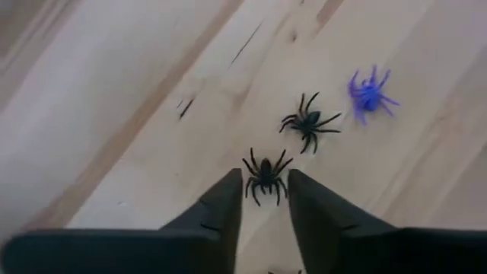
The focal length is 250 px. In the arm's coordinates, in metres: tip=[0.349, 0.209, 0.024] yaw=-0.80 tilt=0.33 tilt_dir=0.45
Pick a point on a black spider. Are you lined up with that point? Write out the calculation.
Black spider: pixel (265, 174)
Going straight down, the gripper lands at: (256, 170)
Gap right in the image ≈ 0.004 m
Gap up in the image ≈ -0.003 m
Image right, in the arm's axes = (cos(yaw), sin(yaw)) = (cos(-0.80), sin(-0.80)) = (0.697, -0.717)
Image up, in the arm's axes = (-sin(yaw), cos(yaw)) = (0.717, 0.697)
Move = gap right × image right + gap up × image up = 0.004 × (0.697, -0.717) + (-0.003) × (0.717, 0.697) = (0.001, -0.005) m
Goal = tip + move = (0.349, 0.209) + (0.001, -0.005) = (0.350, 0.204) m
Length of the move = √(0.001² + (-0.005)²) = 0.005 m
Lined up (within 0.02 m)? 0.005 < 0.02, so yes
